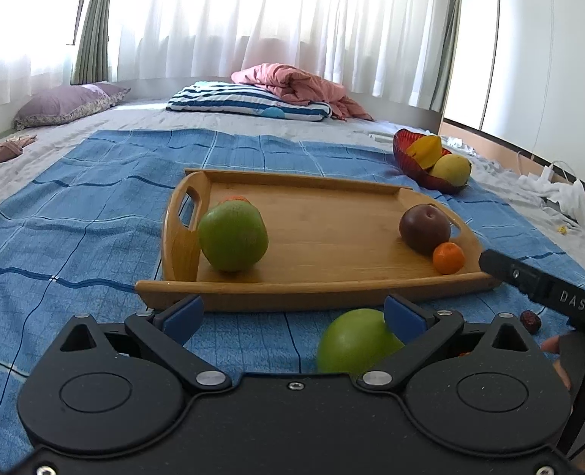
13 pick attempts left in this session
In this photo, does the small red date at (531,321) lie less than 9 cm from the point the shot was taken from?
No.
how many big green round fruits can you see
There are two big green round fruits.
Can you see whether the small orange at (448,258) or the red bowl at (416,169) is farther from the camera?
The red bowl.
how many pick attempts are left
13 pick attempts
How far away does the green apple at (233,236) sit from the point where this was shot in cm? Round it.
Approx. 21 cm.
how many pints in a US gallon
8 pints
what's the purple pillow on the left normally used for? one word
sleeping
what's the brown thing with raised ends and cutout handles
wooden tray
